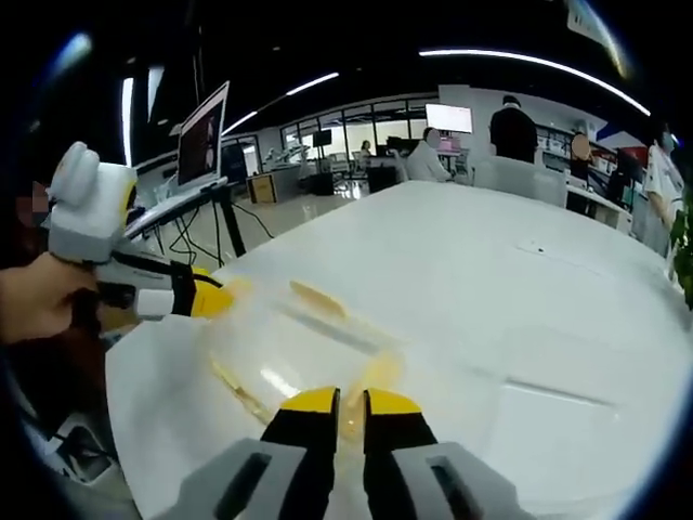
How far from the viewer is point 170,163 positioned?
12.366 ft

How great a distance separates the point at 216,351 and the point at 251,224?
10.487 feet

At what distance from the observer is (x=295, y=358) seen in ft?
0.626

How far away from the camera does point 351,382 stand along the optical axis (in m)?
0.164

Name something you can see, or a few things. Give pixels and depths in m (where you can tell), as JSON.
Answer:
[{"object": "wide white tabletop", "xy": [520, 294], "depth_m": 0.222}, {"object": "clear plastic food container", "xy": [293, 347]}]

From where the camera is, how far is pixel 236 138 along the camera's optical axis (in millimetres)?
4394

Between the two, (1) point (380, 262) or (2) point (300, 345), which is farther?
(1) point (380, 262)

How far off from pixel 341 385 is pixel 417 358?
6.6 cm

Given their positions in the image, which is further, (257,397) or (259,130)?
(259,130)

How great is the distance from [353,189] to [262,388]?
14.194 ft

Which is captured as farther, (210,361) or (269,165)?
(269,165)

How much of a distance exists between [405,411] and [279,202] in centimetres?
440.0

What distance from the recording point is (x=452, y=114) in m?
1.874

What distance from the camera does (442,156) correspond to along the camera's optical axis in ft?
7.146

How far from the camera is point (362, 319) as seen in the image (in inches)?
8.95

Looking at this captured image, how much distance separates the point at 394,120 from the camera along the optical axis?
3970 millimetres

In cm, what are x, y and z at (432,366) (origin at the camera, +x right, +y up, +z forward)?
(6.8, -7.2, 16.6)

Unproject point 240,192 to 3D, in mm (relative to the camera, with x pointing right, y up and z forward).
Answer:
(-2558, 2045, 4737)
